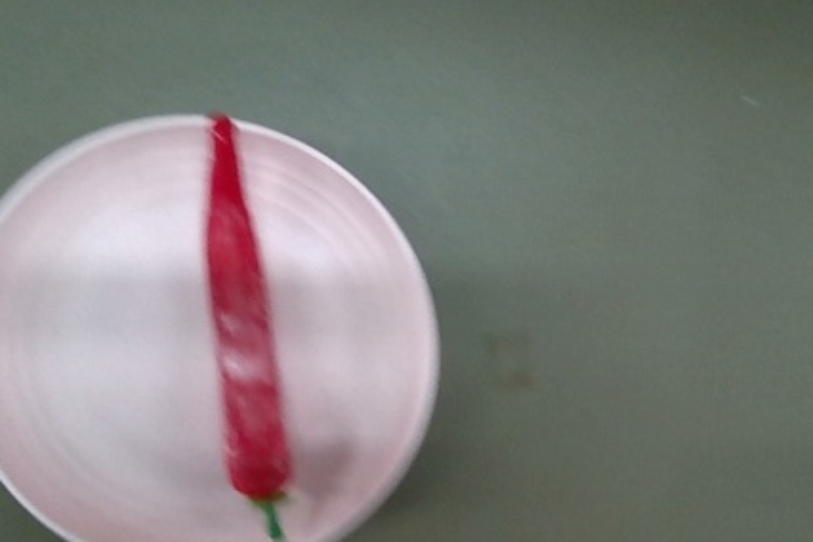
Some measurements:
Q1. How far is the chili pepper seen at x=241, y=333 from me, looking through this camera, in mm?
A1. 325 mm

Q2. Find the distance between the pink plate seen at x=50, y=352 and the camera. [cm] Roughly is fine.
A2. 32 cm

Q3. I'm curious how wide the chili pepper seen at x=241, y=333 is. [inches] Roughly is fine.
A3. 1 in

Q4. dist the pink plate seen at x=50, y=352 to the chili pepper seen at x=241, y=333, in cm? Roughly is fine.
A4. 8 cm

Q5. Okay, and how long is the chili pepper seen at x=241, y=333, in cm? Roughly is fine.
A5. 18 cm

